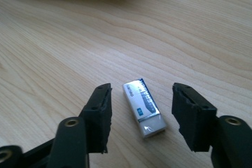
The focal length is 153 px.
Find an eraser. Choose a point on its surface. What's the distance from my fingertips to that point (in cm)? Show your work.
Where the fingertips would meet: at (141, 92), depth ~ 11.2 cm
Eraser: at (143, 106), depth ~ 11.2 cm
Ahead = object depth - fingertip depth = 11.2 - 11.2 = 0.0 cm
Right of the fingertips ~ 0.2 cm
Down from the fingertips ~ 1.0 cm
Total distance = sqrt(ahead**2 + right**2 + down**2) = sqrt(0.0**2 + 0.2**2 + 1.0**2) = 1.0 cm
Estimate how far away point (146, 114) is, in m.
0.11
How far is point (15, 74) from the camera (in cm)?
14.5
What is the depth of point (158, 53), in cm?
15.0
